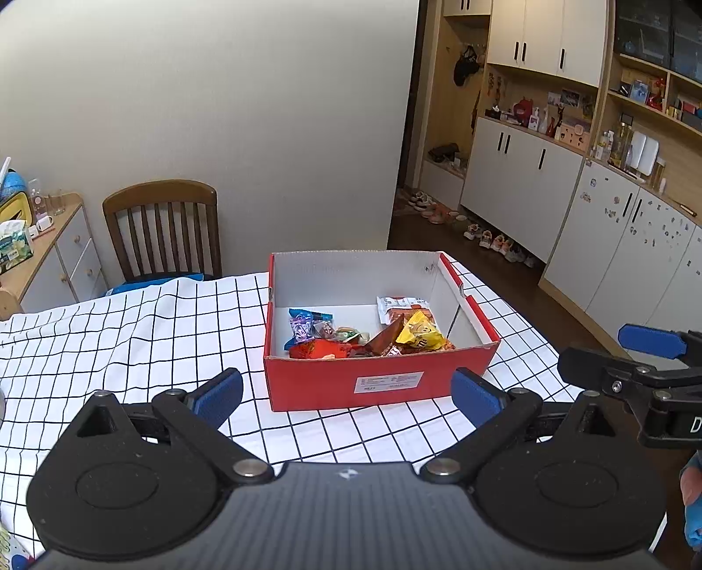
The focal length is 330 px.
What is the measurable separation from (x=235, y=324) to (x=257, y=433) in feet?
0.65

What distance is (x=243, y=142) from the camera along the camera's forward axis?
1.01m

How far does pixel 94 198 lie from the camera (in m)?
0.87

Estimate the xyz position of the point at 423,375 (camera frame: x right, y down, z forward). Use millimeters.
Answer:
(90, 96, 369)

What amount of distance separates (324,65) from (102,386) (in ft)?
3.70

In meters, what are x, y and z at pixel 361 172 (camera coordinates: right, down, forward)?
(0.062, -0.488, 1.266)

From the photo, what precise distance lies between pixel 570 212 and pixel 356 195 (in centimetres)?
138.8

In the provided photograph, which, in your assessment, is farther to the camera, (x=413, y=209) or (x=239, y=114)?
(x=413, y=209)

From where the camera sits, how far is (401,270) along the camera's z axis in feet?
1.73

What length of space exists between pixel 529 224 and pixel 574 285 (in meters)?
0.53

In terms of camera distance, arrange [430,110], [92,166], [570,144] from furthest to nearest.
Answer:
[430,110] → [570,144] → [92,166]

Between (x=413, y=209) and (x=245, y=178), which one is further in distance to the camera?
(x=413, y=209)

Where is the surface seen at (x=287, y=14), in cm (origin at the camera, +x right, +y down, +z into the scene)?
(-19.4, -91.6, 77.4)

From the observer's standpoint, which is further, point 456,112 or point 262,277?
point 456,112

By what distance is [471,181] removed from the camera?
94.50 inches

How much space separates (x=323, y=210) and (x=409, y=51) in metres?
0.75

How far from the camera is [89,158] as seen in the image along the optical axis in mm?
782

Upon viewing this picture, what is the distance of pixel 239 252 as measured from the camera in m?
1.26

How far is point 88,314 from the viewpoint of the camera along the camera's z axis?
462 millimetres

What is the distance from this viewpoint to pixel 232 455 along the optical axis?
0.209 feet

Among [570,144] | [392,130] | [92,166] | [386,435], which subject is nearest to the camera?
[386,435]

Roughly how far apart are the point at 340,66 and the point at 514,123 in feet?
5.69

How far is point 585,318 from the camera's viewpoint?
1.66 meters
